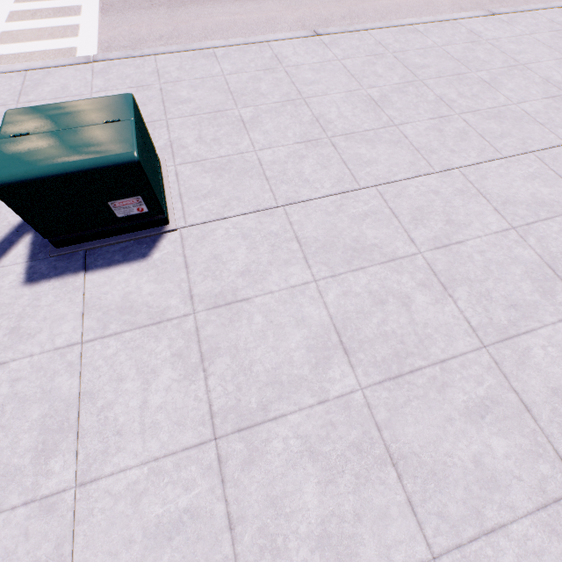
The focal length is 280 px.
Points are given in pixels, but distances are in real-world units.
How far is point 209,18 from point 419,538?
36.9 ft

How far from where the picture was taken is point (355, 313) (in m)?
3.09

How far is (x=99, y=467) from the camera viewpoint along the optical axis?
2.35 meters

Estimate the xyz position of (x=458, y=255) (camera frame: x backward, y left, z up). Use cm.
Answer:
(-351, -222, 32)

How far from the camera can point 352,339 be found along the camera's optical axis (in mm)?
2941

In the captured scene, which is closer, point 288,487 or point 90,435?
point 288,487

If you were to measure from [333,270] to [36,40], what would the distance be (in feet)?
31.1

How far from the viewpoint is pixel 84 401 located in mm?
2605

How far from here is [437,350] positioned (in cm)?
289

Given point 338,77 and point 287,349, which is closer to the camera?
point 287,349

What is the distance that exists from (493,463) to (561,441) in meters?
0.70

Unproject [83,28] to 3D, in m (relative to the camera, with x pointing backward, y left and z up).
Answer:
(-7.31, 5.13, 6.57)

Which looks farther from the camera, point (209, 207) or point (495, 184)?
point (495, 184)

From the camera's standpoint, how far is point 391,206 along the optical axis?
12.8ft

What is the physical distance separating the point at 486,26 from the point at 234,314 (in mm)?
9696

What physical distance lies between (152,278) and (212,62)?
17.3 feet

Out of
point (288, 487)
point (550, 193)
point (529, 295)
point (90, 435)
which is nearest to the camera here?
point (288, 487)

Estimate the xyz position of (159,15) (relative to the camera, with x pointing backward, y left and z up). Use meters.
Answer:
(-7.82, 3.38, 7.39)

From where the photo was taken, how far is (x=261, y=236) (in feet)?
11.9

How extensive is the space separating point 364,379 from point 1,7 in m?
13.4

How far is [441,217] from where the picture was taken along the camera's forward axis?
3.82m

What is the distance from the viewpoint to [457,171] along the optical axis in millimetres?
4301

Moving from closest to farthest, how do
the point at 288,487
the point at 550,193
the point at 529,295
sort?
the point at 288,487
the point at 529,295
the point at 550,193
